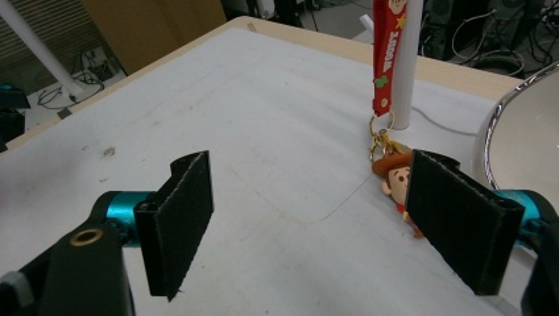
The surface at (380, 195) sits twenty-five centimetres from the camera.
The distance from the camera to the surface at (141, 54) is one hundred eighty centimetres.
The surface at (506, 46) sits one hundred twenty-eight centimetres from the camera.
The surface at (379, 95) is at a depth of twenty-four centimetres.
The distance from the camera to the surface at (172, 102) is forty-five centimetres.
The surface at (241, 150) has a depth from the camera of thirty-three centimetres.
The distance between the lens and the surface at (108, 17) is one hundred sixty-one centimetres.
